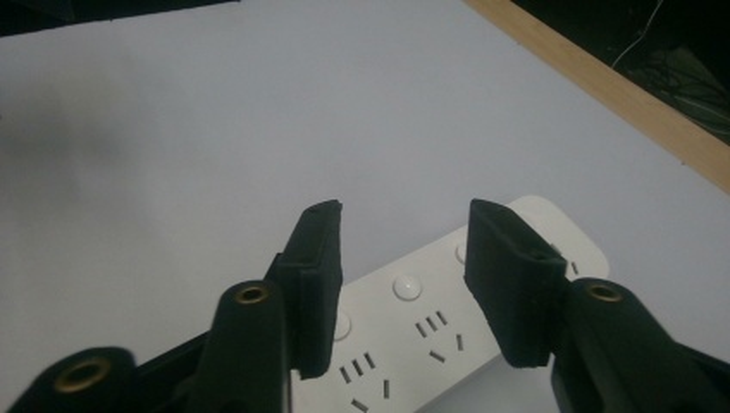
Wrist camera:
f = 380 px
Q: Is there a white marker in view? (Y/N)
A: N
Q: Give me the depth of the power strip seen at (414,339). (Unit: mm)
A: I'd say 182 mm.
